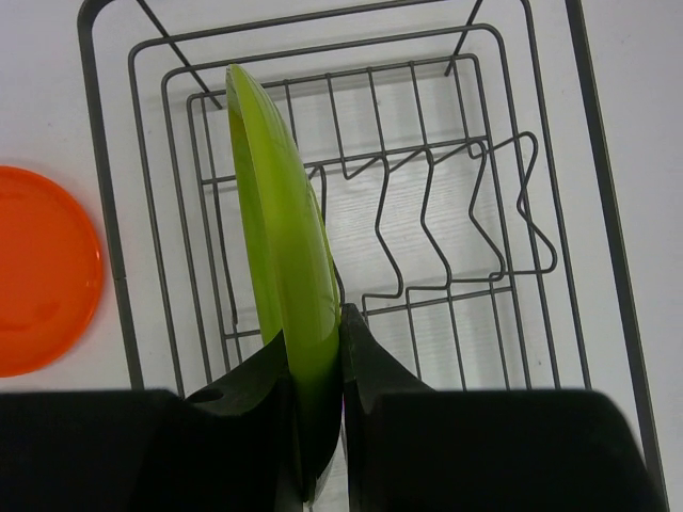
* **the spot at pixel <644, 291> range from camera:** 32.2 cm.
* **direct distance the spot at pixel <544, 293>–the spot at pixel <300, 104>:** 23.5 cm.
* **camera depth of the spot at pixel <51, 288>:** 30.8 cm.
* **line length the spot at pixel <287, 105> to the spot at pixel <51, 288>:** 22.2 cm.
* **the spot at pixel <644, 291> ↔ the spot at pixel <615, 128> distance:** 12.8 cm.
